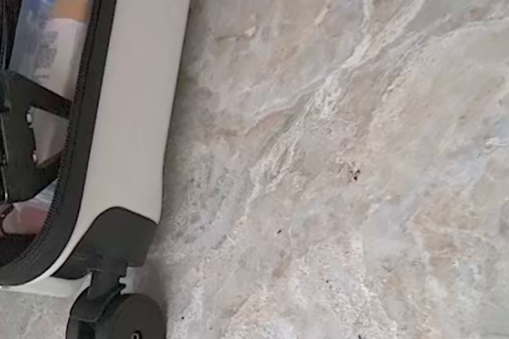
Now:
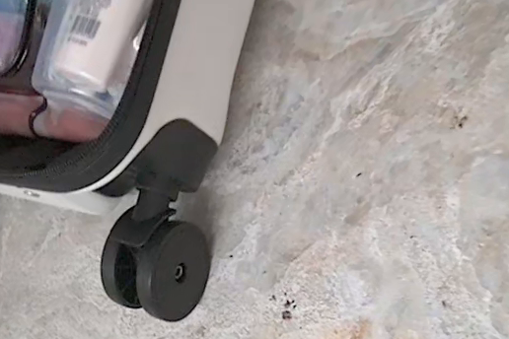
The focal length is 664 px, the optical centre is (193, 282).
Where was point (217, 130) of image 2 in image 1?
[153, 209]
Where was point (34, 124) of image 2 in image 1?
[2, 224]
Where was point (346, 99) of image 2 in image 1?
[262, 166]
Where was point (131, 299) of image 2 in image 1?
out of view
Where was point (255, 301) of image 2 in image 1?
out of view
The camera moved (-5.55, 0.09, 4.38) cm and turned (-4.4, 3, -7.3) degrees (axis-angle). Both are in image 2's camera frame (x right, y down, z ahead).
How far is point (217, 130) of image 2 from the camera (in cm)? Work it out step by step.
Same point in image 1: (153, 209)
Lens distortion: small, but non-square pixels can throw off triangulation
Depth by eye ~ 39.1 cm
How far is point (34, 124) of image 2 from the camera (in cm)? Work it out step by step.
Same point in image 1: (2, 224)
Lens distortion: small, but non-square pixels can throw off triangulation
Depth by eye ~ 45.2 cm
